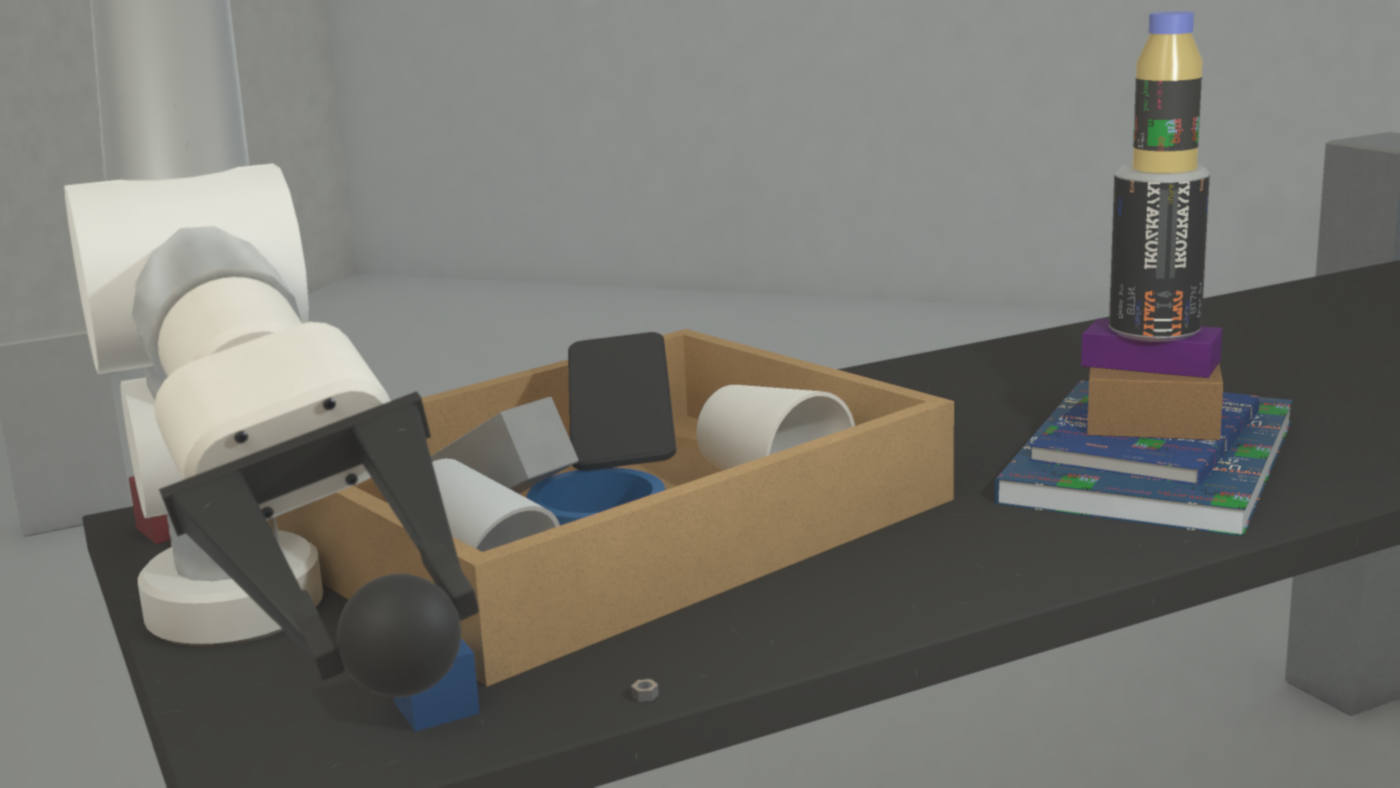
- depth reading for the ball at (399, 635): 0.488 metres
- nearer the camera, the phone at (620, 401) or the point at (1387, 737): The phone at (620, 401)
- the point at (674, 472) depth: 1.203 metres
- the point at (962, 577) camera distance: 1.003 metres
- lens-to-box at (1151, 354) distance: 1.144 metres
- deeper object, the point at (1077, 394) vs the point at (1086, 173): The point at (1086, 173)
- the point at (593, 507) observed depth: 1.080 metres
